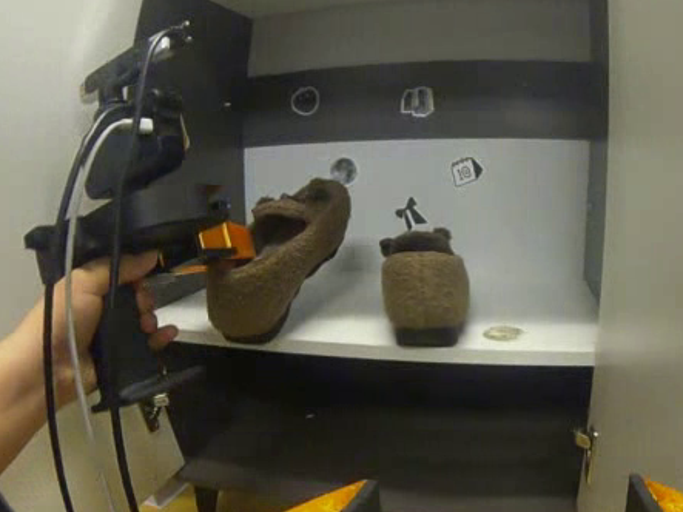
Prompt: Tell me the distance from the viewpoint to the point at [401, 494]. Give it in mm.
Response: roughly 453 millimetres

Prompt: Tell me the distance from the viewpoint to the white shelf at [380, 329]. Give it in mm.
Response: roughly 481 millimetres

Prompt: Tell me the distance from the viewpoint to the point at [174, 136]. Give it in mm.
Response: roughly 369 millimetres

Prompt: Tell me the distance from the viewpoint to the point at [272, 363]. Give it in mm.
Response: roughly 785 millimetres

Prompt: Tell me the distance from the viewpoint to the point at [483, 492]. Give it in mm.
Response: roughly 434 millimetres

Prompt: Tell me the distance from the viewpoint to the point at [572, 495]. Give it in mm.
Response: roughly 398 millimetres

